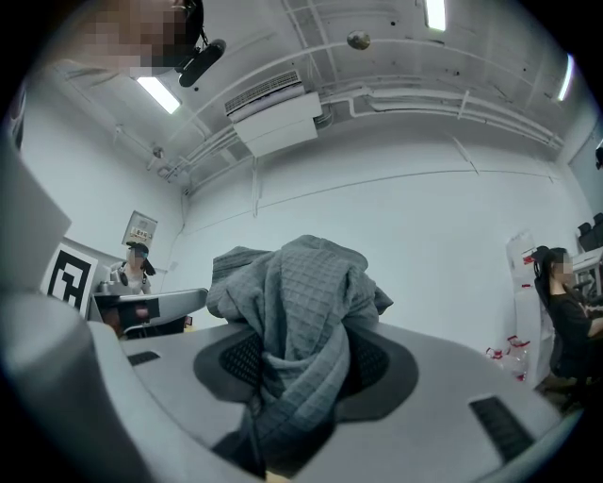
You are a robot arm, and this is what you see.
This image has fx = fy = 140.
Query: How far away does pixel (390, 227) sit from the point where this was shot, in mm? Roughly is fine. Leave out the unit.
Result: 1079
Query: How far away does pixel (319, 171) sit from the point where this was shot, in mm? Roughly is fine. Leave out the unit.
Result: 1528
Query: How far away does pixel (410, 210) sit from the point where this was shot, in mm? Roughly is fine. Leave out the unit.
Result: 1061
